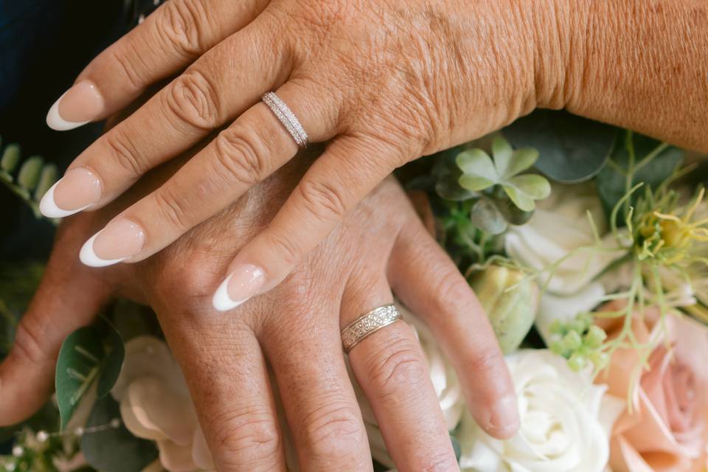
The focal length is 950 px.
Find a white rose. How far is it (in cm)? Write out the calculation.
Position in the image: (560, 241)
Endpoints: (547, 340), (566, 186)
Span in pixels = √((566 - 547)² + (340 - 186)²) = 155 px
Real span ≈ 5.8 cm
Distance from the camera = focal length · real span / span in pixels = 950 · 5.8 / 155 = 35.5 cm
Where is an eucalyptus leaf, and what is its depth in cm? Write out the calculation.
Position in the image: (564, 144)
Endpoints: (505, 127), (608, 155)
Span in pixels = √((608 - 505)² + (155 - 127)²) = 107 px
Real span ≈ 4.0 cm
Distance from the camera = focal length · real span / span in pixels = 950 · 4.0 / 107 = 35.5 cm
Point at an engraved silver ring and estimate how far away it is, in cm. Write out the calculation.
Position in the image: (369, 325)
Endpoints: (341, 342), (396, 307)
Span in pixels = √((396 - 341)² + (342 - 307)²) = 65 px
Real span ≈ 2.3 cm
Distance from the camera = focal length · real span / span in pixels = 950 · 2.3 / 65 = 33.6 cm
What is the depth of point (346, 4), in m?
0.319
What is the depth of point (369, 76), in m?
0.316
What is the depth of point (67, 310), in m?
0.345
